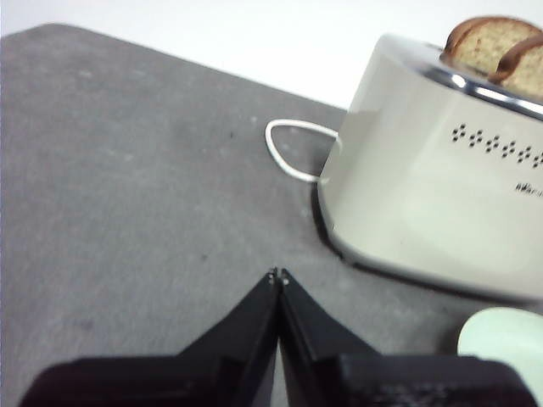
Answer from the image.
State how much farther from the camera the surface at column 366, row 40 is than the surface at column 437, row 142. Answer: 448mm.
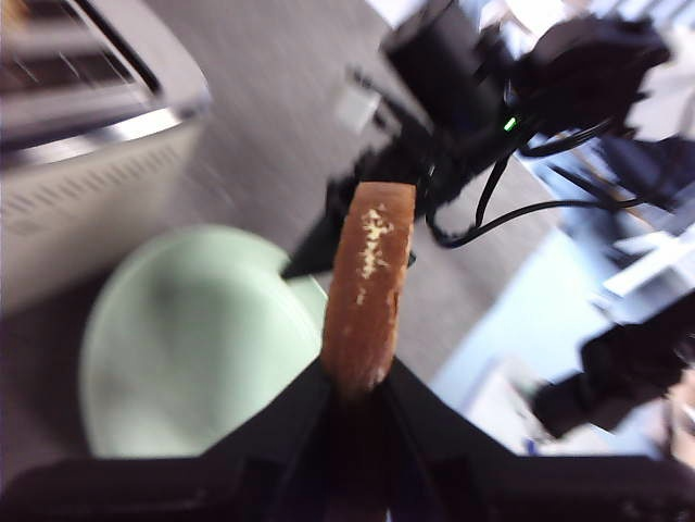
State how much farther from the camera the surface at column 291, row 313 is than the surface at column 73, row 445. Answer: 127mm.
